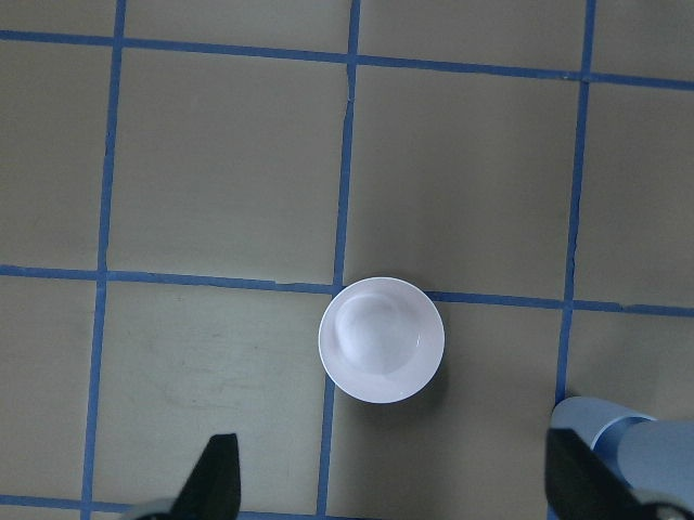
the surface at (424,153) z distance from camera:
21 in.
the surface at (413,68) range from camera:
21 in.
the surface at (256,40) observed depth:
20 in.
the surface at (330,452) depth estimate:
21 in.
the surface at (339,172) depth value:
20 in.
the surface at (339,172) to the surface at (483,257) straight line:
7 in.
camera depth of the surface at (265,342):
20 in.
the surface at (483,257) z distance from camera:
21 in.
